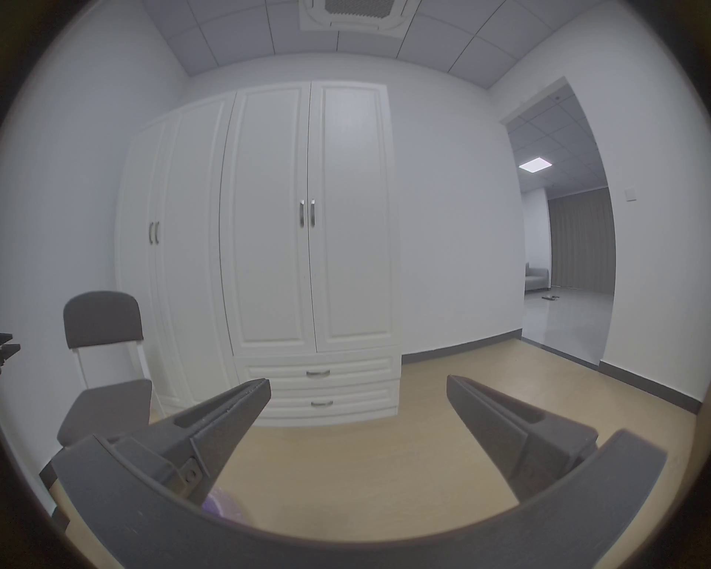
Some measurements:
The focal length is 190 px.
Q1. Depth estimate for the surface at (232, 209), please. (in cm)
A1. The surface at (232, 209) sits about 71.1 centimeters away.

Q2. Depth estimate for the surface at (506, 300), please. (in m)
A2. Approximately 1.608 meters.

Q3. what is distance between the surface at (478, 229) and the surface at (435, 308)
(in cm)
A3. ~80.8 centimeters

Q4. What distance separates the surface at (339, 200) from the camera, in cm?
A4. 77.5 centimeters or so.

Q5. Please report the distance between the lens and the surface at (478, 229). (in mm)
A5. About 1474 millimeters.

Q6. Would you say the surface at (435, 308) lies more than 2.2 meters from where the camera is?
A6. no

